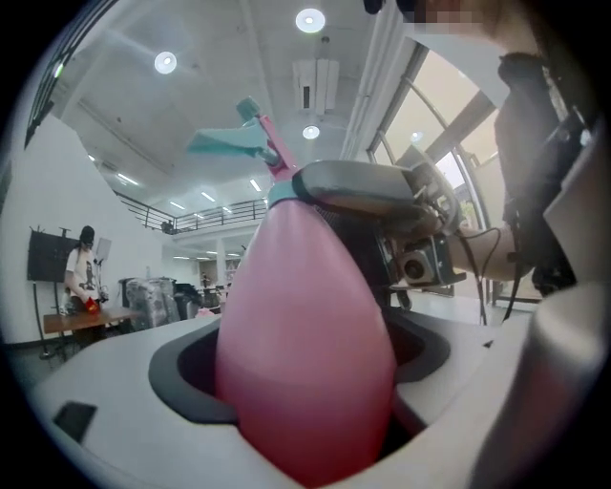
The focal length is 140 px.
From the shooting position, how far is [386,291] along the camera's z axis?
0.093 m

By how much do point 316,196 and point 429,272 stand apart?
8.6 centimetres

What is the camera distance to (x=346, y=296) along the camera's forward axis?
0.047 m

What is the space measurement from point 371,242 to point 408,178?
44 mm

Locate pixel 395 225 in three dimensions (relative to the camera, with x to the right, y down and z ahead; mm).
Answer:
(50, -10, 73)

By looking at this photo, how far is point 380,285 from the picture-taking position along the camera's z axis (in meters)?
0.090

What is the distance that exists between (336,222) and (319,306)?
6.1 centimetres

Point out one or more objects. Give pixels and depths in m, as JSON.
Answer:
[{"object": "spray bottle", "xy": [305, 344], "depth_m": 0.040}]

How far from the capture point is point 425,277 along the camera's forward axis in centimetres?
7.9

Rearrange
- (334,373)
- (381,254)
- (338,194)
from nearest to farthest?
(334,373) → (338,194) → (381,254)

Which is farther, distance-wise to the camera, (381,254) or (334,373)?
(381,254)

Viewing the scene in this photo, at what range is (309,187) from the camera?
0.203 feet

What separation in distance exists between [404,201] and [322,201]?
0.039m

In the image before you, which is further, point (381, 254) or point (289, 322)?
point (381, 254)

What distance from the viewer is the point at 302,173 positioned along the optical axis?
64mm

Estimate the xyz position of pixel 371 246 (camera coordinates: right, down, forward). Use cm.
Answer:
(4.2, 0.2, 8.8)

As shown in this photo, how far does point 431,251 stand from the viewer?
0.078 meters

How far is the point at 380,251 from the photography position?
0.281 ft
